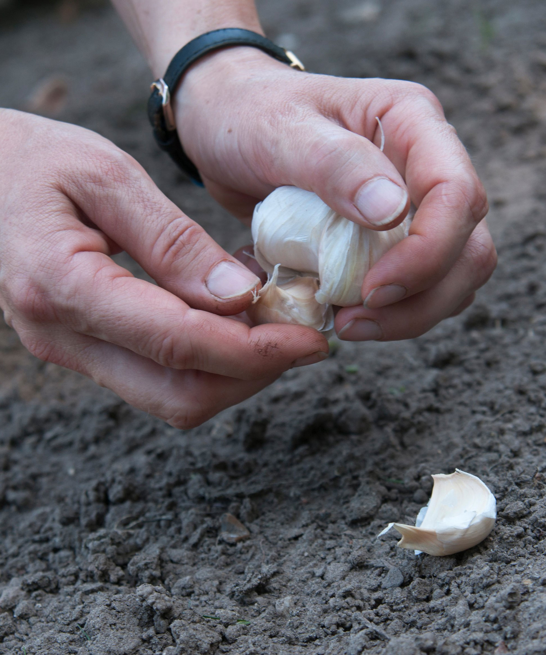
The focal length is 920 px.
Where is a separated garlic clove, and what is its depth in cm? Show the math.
Position in the image: (451, 517)
Opposite edges: (401, 547), (489, 490)
Apparent size = sqrt((489 - 401)**2 + (547 - 490)**2) = 105 px
Physical size ~ 3.0 cm
Depth = focal length * physical size / apparent size = 920 * 3.0 / 105 = 26.3 cm
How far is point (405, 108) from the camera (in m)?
0.30
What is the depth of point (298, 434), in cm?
34.0
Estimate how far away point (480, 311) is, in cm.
38.5
